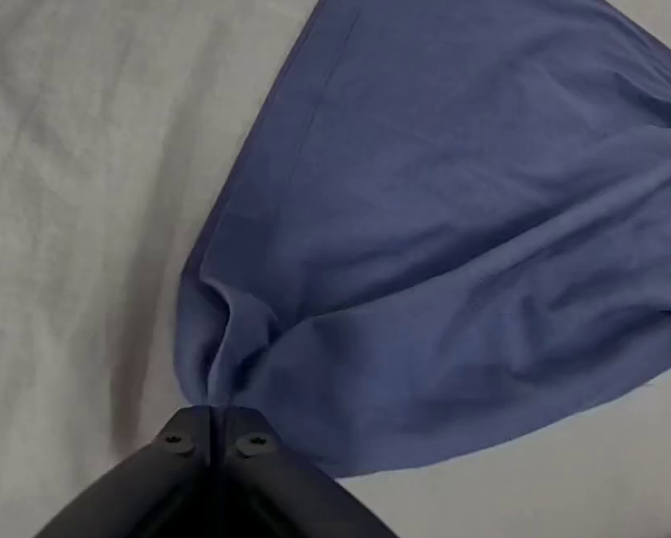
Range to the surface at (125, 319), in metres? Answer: 0.145 metres, roughly.
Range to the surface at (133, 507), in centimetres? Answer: Somewhere near 6.7 centimetres.
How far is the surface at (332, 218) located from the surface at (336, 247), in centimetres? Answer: It comes to 1.2 centimetres.
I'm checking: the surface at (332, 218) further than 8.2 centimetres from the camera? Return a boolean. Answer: True
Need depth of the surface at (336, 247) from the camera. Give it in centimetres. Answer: About 18.4 centimetres from the camera.
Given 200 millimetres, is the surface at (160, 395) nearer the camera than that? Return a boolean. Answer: True
